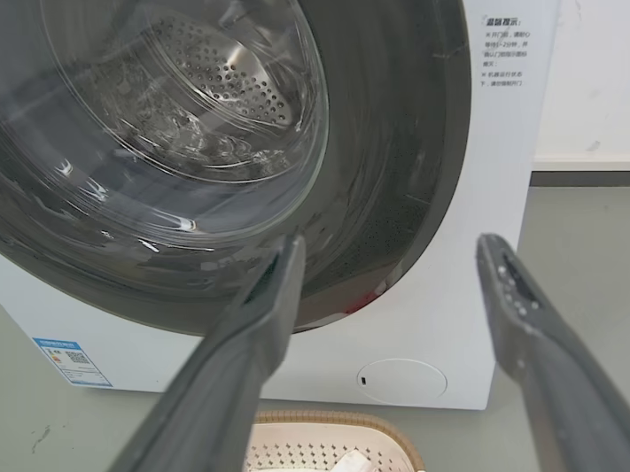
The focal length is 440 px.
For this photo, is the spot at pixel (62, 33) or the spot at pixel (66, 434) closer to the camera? spot at pixel (62, 33)
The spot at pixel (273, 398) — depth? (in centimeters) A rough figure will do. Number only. 64
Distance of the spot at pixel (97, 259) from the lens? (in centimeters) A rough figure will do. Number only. 46
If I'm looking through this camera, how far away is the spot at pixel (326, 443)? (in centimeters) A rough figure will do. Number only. 50
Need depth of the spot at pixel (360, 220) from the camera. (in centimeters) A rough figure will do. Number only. 35
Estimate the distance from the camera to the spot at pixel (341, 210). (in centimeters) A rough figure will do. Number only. 35
